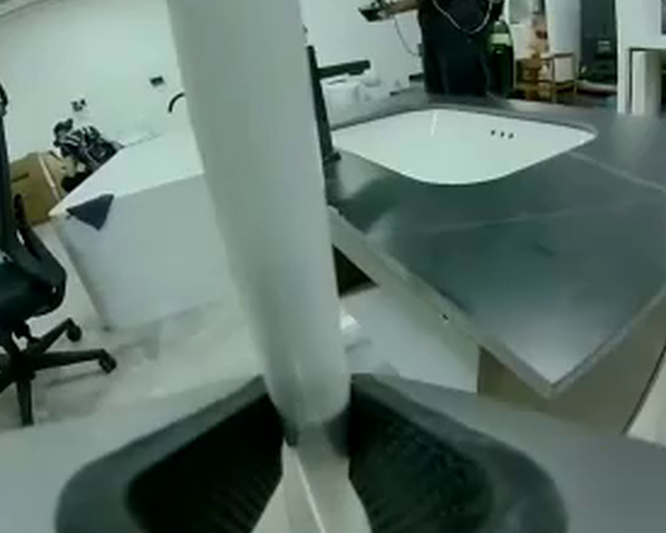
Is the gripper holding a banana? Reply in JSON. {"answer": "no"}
Of the two, the spot at pixel <313, 267> and the dark desk @ <565, 216>, which is closest to the camera? the spot at pixel <313, 267>
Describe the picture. A gripper with a pale cylindrical object upright between its dark fingers is in front of a dark, shiny table with a white sink-like basin, with an office chair on the left and a person in dark clothes in the background.
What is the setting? It is an indoor room with white walls, a pale floor and office-style furniture.
